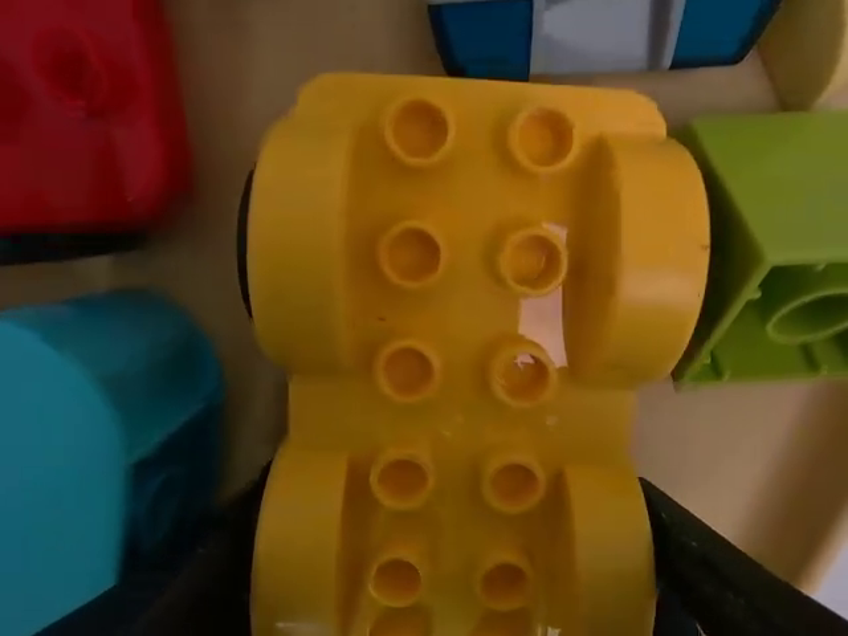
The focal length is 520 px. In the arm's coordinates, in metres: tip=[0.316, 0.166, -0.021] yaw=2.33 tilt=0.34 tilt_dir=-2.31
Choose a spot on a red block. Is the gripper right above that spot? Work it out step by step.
Red block: at (93, 107)
Spot straight below the gripper: (438, 510)
Offset right in the picture ~ -0.044 m
Offset up in the picture ~ 0.065 m
Picture right, in the arm's axes = (cos(yaw), sin(yaw)) = (cos(2.33), sin(2.33)) = (-0.688, 0.725)
Picture up, in the arm's axes = (-sin(yaw), cos(yaw)) = (-0.725, -0.688)
Move = offset right * picture right + offset up * picture up = -0.044 * (-0.688, 0.725) + 0.065 * (-0.725, -0.688) = (-0.017, -0.077) m
New position = tip + move = (0.316, 0.166) + (-0.017, -0.077) = (0.299, 0.089) m
Length of the move = sqrt((-0.017)**2 + (-0.077)**2) = 0.079 m
Lined up (within 0.02 m)? 0.079 >= 0.02, so no
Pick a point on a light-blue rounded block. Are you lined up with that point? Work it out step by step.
Light-blue rounded block: at (80, 439)
Spot straight below the gripper: (438, 510)
Offset right in the picture ~ -0.044 m
Offset up in the picture ~ 0.023 m
Picture right, in the arm's axes = (cos(yaw), sin(yaw)) = (cos(2.33), sin(2.33)) = (-0.688, 0.725)
Picture up, in the arm's axes = (-sin(yaw), cos(yaw)) = (-0.725, -0.688)
Move = offset right * picture right + offset up * picture up = -0.044 * (-0.688, 0.725) + 0.023 * (-0.725, -0.688) = (0.014, -0.048) m
New position = tip + move = (0.316, 0.166) + (0.014, -0.048) = (0.330, 0.118) m
Length of the move = sqrt(0.014**2 + (-0.048)**2) = 0.050 m
Lined up (within 0.02 m)? 0.050 >= 0.02, so no
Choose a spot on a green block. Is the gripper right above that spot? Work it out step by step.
Green block: at (781, 237)
Spot straight below the gripper: (438, 510)
Offset right in the picture ~ 0.044 m
Offset up in the picture ~ 0.048 m
Picture right, in the arm's axes = (cos(yaw), sin(yaw)) = (cos(2.33), sin(2.33)) = (-0.688, 0.725)
Picture up, in the arm's axes = (-sin(yaw), cos(yaw)) = (-0.725, -0.688)
Move = offset right * picture right + offset up * picture up = 0.044 * (-0.688, 0.725) + 0.048 * (-0.725, -0.688) = (-0.065, -0.001) m
New position = tip + move = (0.316, 0.166) + (-0.065, -0.001) = (0.251, 0.165) m
Length of the move = sqrt((-0.065)**2 + (-0.001)**2) = 0.065 m
Lined up (within 0.02 m)? 0.065 >= 0.02, so no
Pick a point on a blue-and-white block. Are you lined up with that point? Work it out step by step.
Blue-and-white block: at (604, 33)
Spot straight below the gripper: (438, 510)
Offset right in the picture ~ 0.026 m
Offset up in the picture ~ 0.078 m
Picture right, in the arm's axes = (cos(yaw), sin(yaw)) = (cos(2.33), sin(2.33)) = (-0.688, 0.725)
Picture up, in the arm's axes = (-sin(yaw), cos(yaw)) = (-0.725, -0.688)
Move = offset right * picture right + offset up * picture up = 0.026 * (-0.688, 0.725) + 0.078 * (-0.725, -0.688) = (-0.074, -0.035) m
New position = tip + move = (0.316, 0.166) + (-0.074, -0.035) = (0.242, 0.131) m
Length of the move = sqrt((-0.074)**2 + (-0.035)**2) = 0.082 m
Lined up (within 0.02 m)? 0.082 >= 0.02, so no
